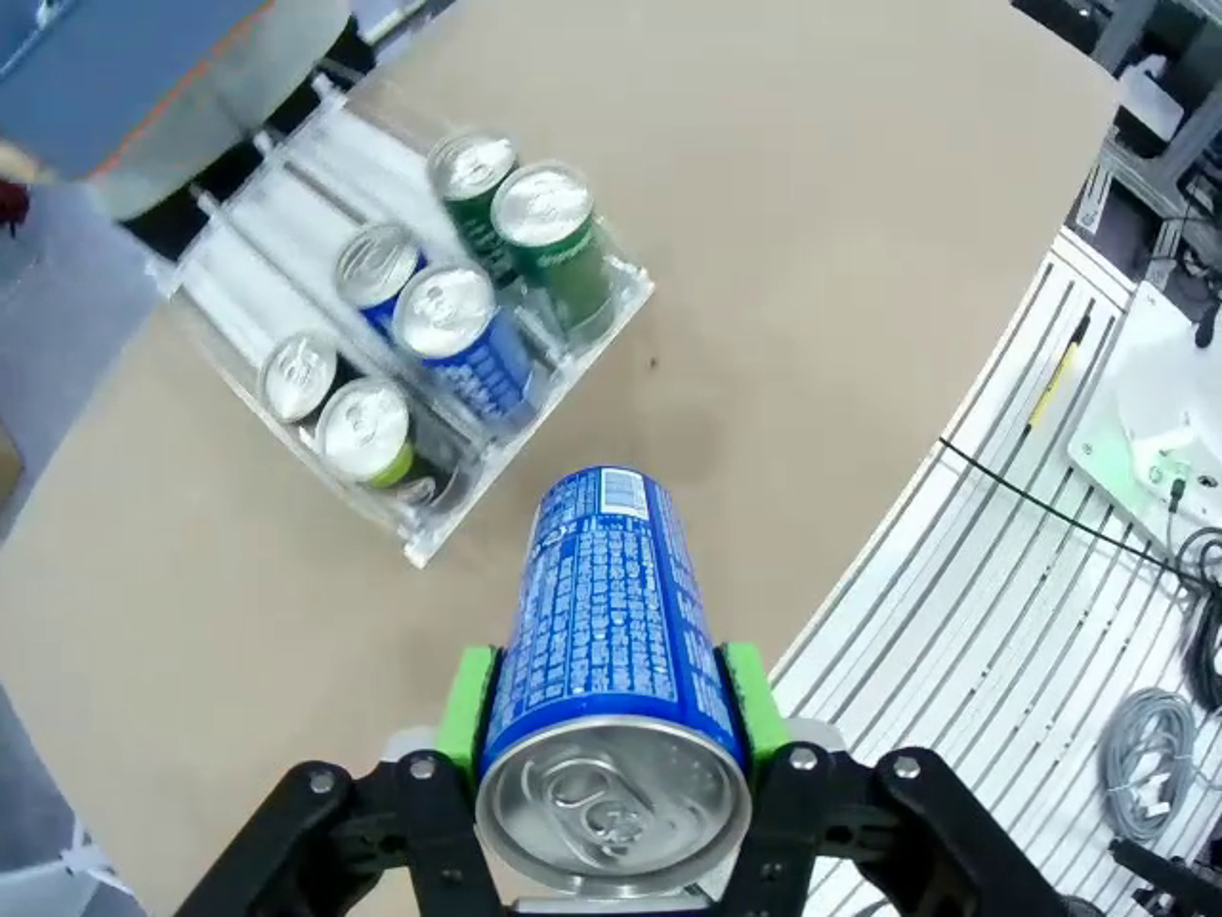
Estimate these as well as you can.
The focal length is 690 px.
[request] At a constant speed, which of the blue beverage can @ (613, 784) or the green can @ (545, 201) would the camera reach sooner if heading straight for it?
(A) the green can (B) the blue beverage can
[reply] B
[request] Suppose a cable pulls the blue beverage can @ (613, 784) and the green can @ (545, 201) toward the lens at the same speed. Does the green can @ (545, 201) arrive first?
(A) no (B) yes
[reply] A
